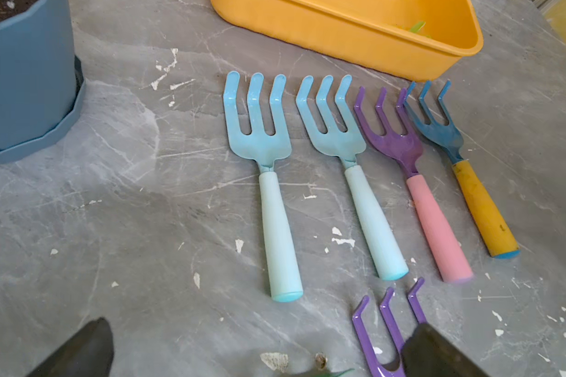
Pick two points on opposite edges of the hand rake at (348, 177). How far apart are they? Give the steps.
Real size ≈ 19.3 cm
Opposite edges: (321, 82), (376, 270)
Size in the image = √((376 − 321)² + (270 − 82)²) = 196 px
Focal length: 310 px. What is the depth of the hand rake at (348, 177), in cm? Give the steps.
Depth = focal length × real size ÷ size in the image = 310 × 19.3 ÷ 196 = 30.5 cm
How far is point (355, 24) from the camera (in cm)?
33.8
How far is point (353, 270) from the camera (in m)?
0.279
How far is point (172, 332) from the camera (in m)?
0.222
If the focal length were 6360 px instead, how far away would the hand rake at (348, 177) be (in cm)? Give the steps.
Depth = focal length × real size ÷ size in the image = 6360 × 19.3 ÷ 196 = 626.3 cm
